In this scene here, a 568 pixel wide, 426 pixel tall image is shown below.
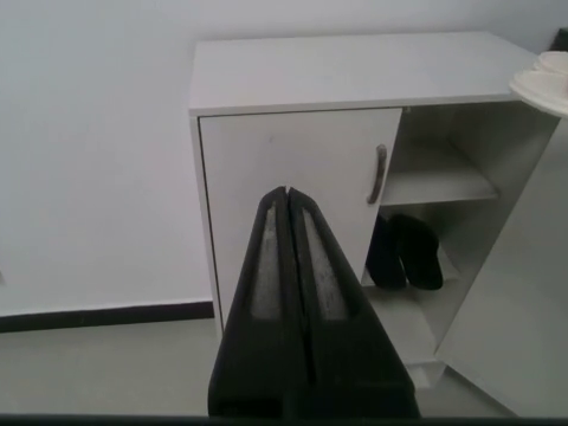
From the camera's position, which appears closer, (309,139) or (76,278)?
(309,139)

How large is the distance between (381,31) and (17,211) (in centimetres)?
81.2

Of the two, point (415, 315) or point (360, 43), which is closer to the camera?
point (360, 43)

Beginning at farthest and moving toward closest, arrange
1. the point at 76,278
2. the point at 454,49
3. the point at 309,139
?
the point at 76,278, the point at 454,49, the point at 309,139

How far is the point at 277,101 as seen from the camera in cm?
44.0

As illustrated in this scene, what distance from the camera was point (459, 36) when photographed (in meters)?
0.68

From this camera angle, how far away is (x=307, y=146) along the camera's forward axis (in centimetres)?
47.5

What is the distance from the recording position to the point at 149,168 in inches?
30.77

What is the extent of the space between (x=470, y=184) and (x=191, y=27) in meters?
0.55

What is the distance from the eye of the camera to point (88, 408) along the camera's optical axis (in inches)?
35.77

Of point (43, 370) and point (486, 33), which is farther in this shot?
point (43, 370)

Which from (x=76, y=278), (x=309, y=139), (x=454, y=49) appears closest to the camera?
(x=309, y=139)

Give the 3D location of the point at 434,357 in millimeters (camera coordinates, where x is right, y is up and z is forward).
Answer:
(341, -331, 905)

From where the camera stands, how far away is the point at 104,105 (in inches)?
27.07

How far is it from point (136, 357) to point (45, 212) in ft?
1.49

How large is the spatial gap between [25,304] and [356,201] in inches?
36.84

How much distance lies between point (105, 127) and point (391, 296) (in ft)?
2.58

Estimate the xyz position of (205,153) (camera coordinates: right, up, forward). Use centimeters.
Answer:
(-9.3, 6.9, 45.0)

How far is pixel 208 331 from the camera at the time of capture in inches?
42.16

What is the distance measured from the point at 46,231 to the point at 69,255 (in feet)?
0.27

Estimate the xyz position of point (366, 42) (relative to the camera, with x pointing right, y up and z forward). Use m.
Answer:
(0.131, 0.277, 0.644)

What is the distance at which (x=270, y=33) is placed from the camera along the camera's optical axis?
26.00 inches

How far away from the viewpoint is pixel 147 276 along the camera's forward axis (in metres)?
0.98
